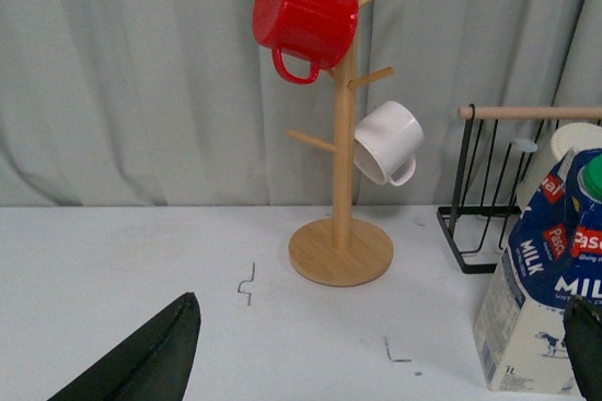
Sideways adjustment for the milk at [558, 278]?
Options: right by 0.14 m | left by 0.14 m
right by 0.14 m
Advance the TCP 0.07 m along its approach direction: would it remain short of the milk at [558, 278]?
Options: Yes | No
Yes
